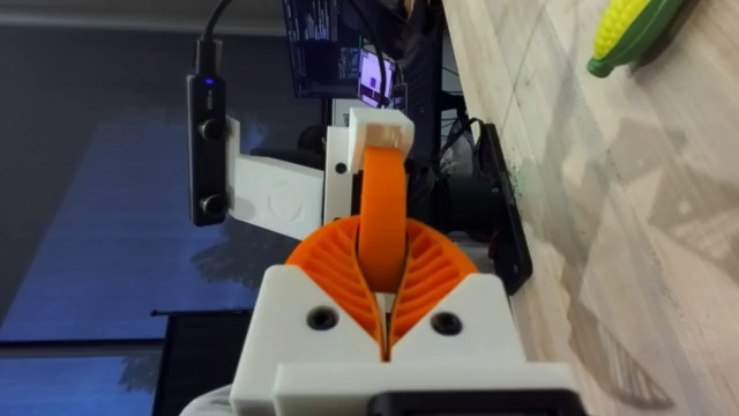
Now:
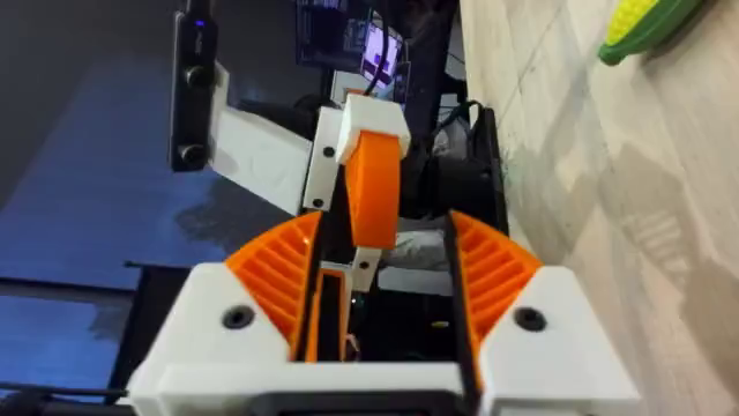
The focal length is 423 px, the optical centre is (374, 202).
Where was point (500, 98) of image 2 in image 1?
[499, 113]
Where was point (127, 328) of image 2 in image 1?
[159, 378]
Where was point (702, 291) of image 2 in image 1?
[723, 287]
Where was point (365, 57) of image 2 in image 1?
[361, 82]
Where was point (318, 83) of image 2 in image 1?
[318, 114]
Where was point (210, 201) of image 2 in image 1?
[226, 241]
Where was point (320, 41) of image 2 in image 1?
[315, 72]
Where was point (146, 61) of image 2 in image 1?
[150, 114]
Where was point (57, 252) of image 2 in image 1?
[83, 309]
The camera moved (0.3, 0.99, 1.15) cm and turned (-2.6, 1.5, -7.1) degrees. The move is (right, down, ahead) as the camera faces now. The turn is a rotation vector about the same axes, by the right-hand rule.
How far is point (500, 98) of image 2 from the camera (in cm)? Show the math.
Match in image 1: (499, 113)
Lens distortion: small
Corrected for the turn = (499, 113) rotated by (2.6, -1.5, 7.1) degrees = (499, 109)
Disparity in y = 109 − 98 = 11 px
Pixels from centre = 109 − 202 = -93 px
Depth = (focal length × move down − pixels from centre × move ahead) / disparity = (423 × 0.99 − (-93) × 1.15) / 11 = (418.77 − (-106.95)) / 11 = 525.72 / 11 = 47.8 cm
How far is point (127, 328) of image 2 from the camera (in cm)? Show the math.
Match in image 1: (159, 378)
Lens distortion: small
Corrected for the turn = (159, 378) rotated by (2.6, -1.5, 7.1) degrees = (130, 330)
Disparity in x = 130 − 127 = 3 px, too small to triangulate
Estimated depth ≈ 145.2 cm
